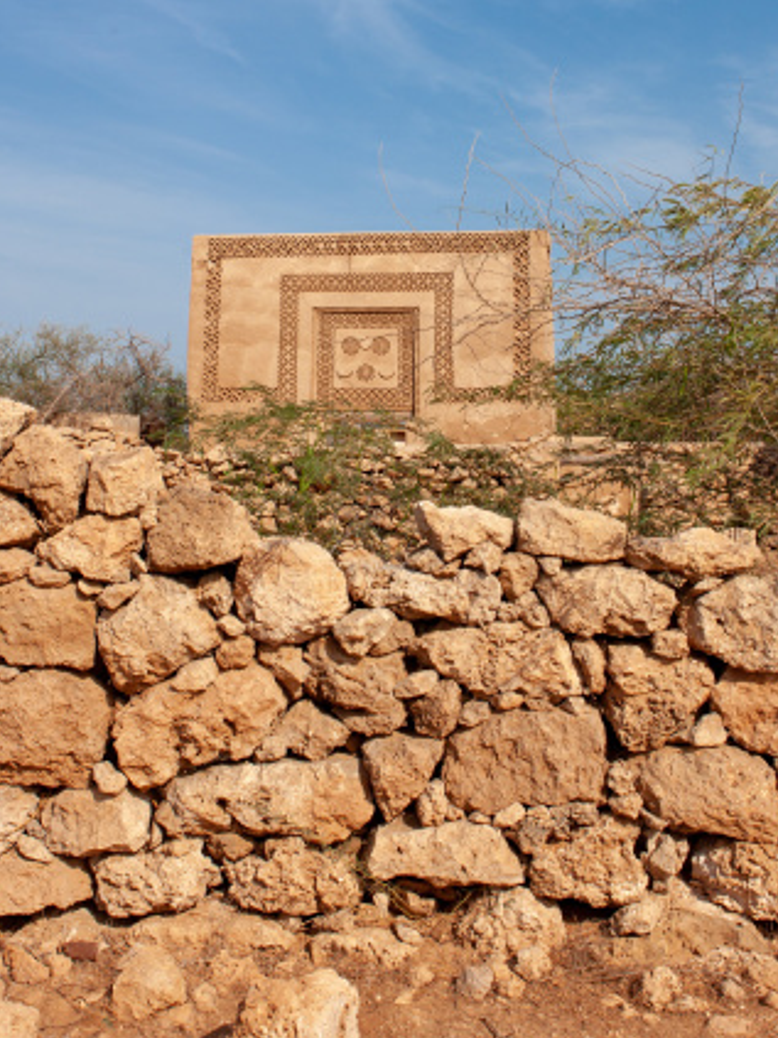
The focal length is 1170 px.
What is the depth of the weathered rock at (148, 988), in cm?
317.6
